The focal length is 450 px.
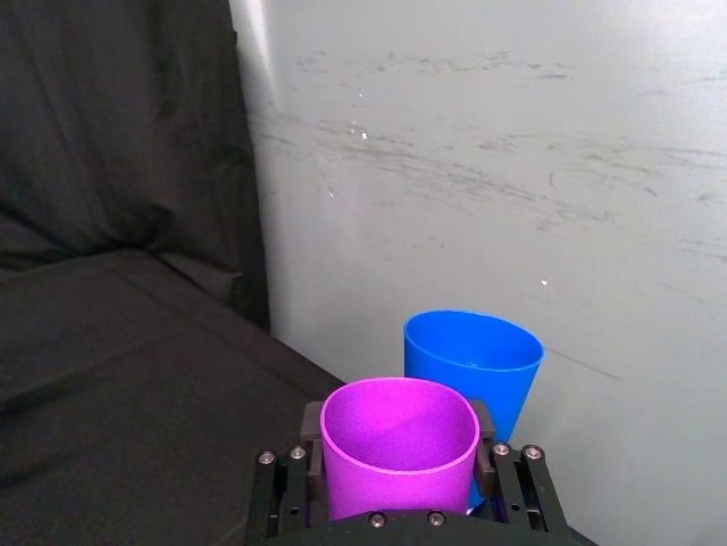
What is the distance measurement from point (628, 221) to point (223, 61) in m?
0.624

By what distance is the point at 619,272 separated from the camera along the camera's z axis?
0.481 metres

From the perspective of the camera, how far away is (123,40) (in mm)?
593

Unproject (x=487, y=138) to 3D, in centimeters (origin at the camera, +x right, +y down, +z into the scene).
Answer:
(15.2, -16.5, 54.3)

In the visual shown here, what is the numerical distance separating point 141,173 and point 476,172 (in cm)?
48.3

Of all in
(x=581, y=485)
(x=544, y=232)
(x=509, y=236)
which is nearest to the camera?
(x=544, y=232)

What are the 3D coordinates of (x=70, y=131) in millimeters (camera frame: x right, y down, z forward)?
(-405, -197, 615)

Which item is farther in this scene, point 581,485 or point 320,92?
point 320,92

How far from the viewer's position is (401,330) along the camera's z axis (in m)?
0.775

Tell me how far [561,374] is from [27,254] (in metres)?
0.786

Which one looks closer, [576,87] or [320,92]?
[576,87]

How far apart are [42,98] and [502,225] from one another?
626 mm

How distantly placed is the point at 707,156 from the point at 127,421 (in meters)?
0.572

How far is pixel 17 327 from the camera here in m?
0.539

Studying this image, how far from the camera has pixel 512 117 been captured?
513 millimetres

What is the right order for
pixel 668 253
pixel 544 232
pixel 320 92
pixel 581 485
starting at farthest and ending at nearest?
pixel 320 92, pixel 581 485, pixel 544 232, pixel 668 253

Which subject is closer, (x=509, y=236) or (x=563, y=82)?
(x=563, y=82)

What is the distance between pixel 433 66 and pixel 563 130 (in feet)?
0.626

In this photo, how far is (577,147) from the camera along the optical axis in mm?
471

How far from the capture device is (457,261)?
63.9cm

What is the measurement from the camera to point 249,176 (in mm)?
809

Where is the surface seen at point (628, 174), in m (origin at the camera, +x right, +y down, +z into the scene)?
(0.267, -0.099, 0.445)

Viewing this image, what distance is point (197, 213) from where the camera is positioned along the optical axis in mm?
723
